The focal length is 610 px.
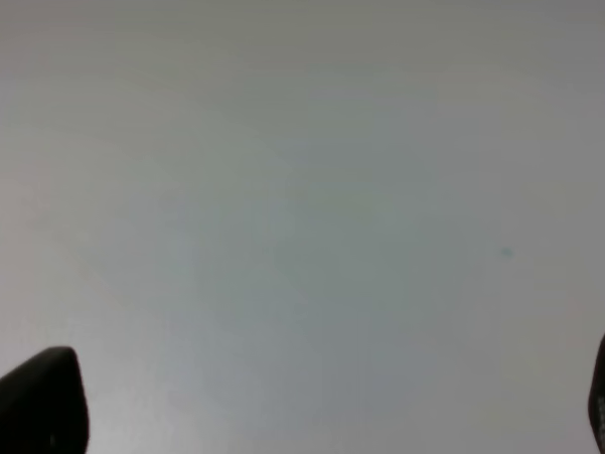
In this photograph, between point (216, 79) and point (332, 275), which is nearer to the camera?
point (332, 275)

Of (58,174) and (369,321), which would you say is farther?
(58,174)

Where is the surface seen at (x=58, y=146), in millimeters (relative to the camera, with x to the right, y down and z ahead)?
(-182, -60, 464)

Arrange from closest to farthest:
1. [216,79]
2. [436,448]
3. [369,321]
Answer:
[436,448]
[369,321]
[216,79]

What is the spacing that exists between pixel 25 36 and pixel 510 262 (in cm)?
43.6

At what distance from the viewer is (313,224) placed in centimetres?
41.9

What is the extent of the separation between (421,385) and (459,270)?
81 mm

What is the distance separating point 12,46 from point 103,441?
351 millimetres

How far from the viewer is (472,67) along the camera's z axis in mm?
491

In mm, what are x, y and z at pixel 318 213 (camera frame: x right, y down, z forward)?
(11, -9, 423)

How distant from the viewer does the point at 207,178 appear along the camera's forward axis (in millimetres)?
443

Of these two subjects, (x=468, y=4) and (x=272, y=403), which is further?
(x=468, y=4)

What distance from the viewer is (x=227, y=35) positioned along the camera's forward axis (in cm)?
52.2

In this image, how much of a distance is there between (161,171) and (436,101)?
21.5cm

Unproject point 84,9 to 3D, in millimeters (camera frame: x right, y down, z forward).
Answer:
(-192, -192, 547)

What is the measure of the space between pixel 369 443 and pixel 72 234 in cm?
24.0

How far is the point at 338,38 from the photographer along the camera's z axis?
1.690ft

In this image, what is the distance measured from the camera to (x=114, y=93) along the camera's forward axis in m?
0.491

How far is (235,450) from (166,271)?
0.124 m

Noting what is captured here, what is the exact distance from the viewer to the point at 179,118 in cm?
47.5

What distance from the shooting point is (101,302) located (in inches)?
15.48

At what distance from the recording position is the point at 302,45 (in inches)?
20.17

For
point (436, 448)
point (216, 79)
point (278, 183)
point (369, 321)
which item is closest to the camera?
point (436, 448)
